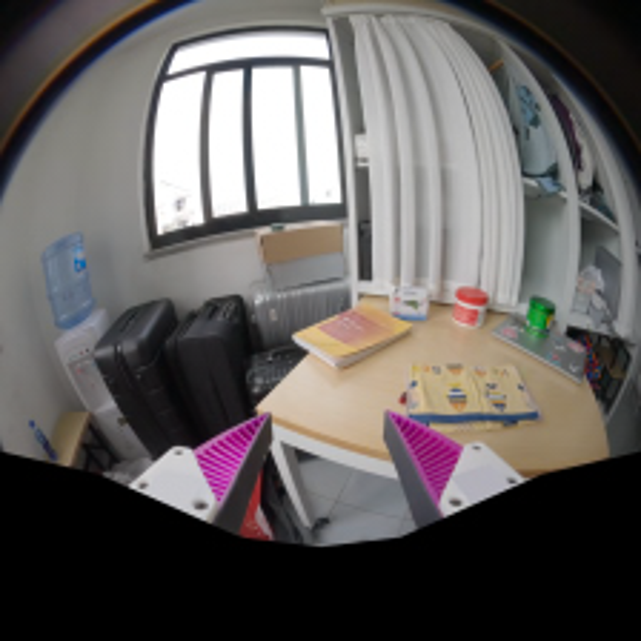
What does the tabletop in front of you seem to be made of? It looks like light-coloured wood or a wood-effect board.
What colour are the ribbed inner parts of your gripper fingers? Bright magenta
Depth-wise, which is further back, the folded towel at [473, 393] or pixel [227, 376]? Answer in a sentence. Pixel [227, 376] is the more distant one.
Which is nearer to the camera, would you say: the red cup at [473, 304] or pixel [135, 170]? Tell me briefly. Closer: the red cup at [473, 304]
How far does the camera sit from pixel [370, 370]? Tell me briefly. Roughly 18.7 in from the viewpoint.
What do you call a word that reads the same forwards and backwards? A word like that is called a palindrome.
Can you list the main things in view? I can see a table with a thick book, a folded patterned cloth, a few small containers and a flat grey item, plus suitcases, a water dispenser, a window and a curtained shelf unit.
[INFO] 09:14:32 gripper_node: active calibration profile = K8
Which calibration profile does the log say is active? The log says the active calibration profile is K8.
Which has the larger distance to the camera, pixel [330, 121] or the point at [359, 410]? Answer in a sentence. That's pixel [330, 121].
